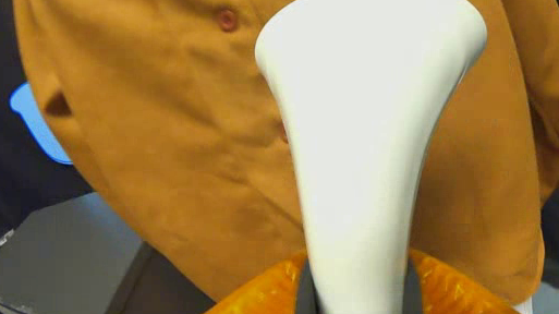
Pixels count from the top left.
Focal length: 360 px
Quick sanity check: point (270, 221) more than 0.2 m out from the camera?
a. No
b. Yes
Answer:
b
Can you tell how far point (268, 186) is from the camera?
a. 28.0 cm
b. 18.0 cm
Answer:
a
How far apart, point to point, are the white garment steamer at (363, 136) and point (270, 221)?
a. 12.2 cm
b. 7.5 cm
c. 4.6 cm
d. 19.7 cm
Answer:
d
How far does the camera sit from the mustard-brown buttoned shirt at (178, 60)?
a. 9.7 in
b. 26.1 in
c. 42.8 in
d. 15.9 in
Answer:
a
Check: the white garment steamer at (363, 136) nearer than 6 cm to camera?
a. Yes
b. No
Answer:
b
